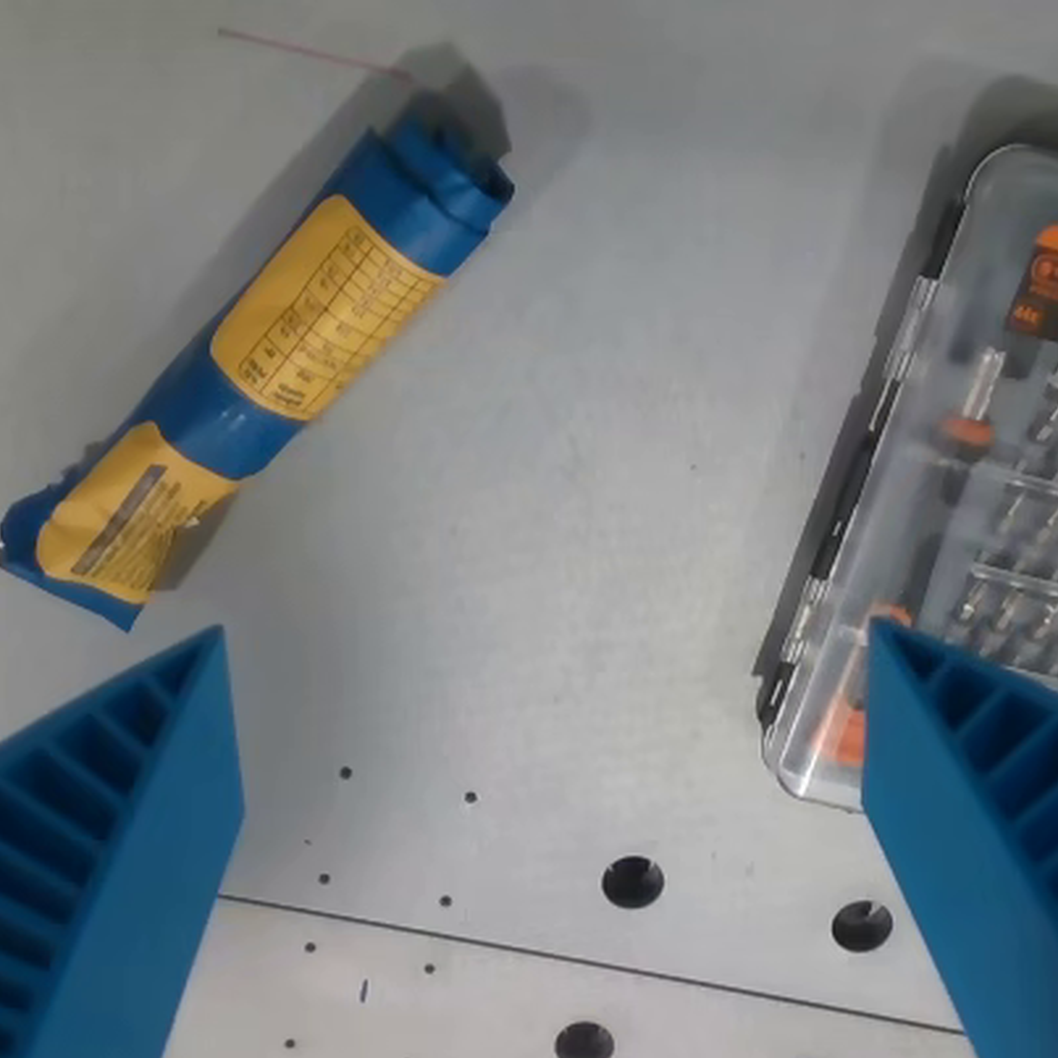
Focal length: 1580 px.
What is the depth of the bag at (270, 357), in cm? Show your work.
Real size ≈ 15.2 cm
Opposite edges: (50, 591), (479, 137)
Size in pixels = √((479 − 50)² + (591 − 137)²) = 625 px
Distance = focal length × real size ÷ size in pixels = 1580 × 15.2 ÷ 625 = 38.4 cm
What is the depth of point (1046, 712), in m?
0.125
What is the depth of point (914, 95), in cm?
37.4
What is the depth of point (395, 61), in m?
0.369
